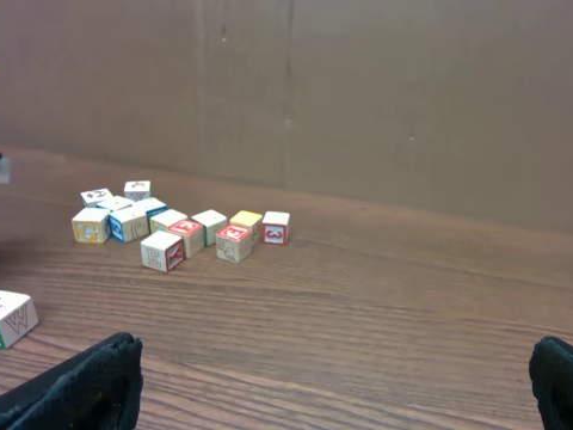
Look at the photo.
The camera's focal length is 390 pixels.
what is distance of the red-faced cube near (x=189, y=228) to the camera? About 43.2 cm.
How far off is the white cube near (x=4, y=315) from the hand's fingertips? About 32.8 cm.
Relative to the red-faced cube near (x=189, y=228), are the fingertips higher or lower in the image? Lower.
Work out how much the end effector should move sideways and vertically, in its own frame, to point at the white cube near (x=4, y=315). 26.1 cm to the left; 12.1 cm down.
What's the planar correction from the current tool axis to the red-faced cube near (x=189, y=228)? 17.7 cm to the left; 12.4 cm down.
